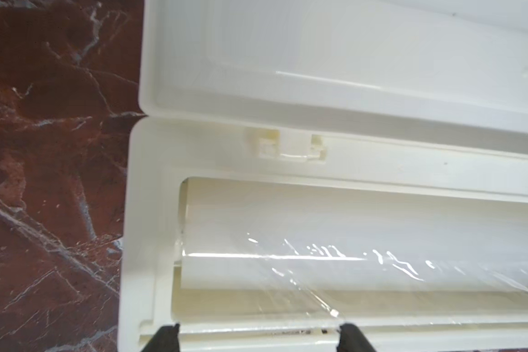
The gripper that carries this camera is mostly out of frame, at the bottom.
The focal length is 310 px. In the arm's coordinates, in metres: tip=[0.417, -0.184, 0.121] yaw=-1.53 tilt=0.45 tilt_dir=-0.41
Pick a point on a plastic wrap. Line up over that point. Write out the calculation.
Plastic wrap: at (293, 255)
Going straight down, the gripper lands at: (239, 287)
Error right in the picture ≈ 0.024 m
Error up in the picture ≈ 0.011 m
Picture right, in the arm's axes = (cos(yaw), sin(yaw)) = (cos(-1.53), sin(-1.53)) = (0.041, -0.999)
Picture up, in the arm's axes = (-sin(yaw), cos(yaw)) = (0.999, 0.041)
Move = error right × picture right + error up × picture up = 0.024 × (0.041, -0.999) + 0.011 × (0.999, 0.041) = (0.012, -0.024) m
Goal = tip + move = (0.417, -0.184) + (0.012, -0.024) = (0.429, -0.208) m
Distance to move = √(0.012² + (-0.024)²) = 0.027 m
Lined up before the move (within 0.02 m)? 0.027 ≥ 0.02, so no
